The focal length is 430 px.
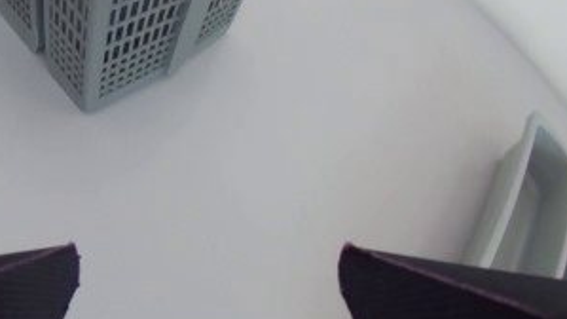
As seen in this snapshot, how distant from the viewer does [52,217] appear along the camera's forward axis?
0.215m

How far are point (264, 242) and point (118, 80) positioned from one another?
132mm

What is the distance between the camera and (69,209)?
221 millimetres

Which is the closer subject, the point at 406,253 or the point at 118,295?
the point at 118,295

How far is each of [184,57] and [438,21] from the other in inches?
13.74

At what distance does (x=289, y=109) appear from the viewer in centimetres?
32.1

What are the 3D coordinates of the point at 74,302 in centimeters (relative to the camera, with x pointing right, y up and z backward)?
(-10.7, -7.7, -20.0)

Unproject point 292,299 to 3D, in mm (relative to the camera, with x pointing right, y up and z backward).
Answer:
(7, -85, -254)

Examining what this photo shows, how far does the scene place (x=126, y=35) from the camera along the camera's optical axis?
0.683ft

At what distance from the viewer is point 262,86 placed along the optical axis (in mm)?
321

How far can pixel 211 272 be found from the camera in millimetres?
240

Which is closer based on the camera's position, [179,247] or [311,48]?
[179,247]

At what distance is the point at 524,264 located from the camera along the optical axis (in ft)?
1.125

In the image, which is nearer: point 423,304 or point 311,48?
point 423,304

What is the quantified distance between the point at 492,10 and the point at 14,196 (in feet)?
2.129

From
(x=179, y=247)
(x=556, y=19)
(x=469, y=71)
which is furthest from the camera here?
(x=556, y=19)

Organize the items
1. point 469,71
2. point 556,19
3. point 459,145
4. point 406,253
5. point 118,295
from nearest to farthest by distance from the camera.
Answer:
point 118,295 < point 406,253 < point 459,145 < point 469,71 < point 556,19

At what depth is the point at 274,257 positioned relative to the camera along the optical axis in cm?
26.1

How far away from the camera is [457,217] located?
0.346m

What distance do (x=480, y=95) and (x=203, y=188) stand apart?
0.346 m

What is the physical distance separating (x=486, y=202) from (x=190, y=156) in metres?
0.270

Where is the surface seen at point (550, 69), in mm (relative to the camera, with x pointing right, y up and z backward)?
(426, 133, -573)

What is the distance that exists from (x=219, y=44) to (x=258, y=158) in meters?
0.100
